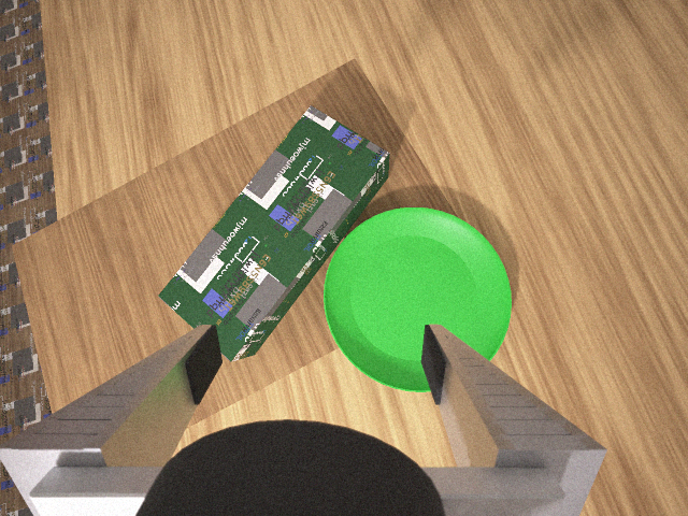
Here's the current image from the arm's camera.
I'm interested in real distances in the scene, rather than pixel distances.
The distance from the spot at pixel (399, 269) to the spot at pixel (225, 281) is 144 mm.
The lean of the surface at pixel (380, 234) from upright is 61 deg.
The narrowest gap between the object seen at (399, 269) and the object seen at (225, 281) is 6 mm.
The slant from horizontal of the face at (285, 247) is 0 deg.
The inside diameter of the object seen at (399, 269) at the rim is 146 mm.
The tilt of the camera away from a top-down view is 13 deg.
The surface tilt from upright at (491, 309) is 59 deg.
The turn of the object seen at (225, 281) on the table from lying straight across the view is 53 deg.
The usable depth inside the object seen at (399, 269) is 15 mm.
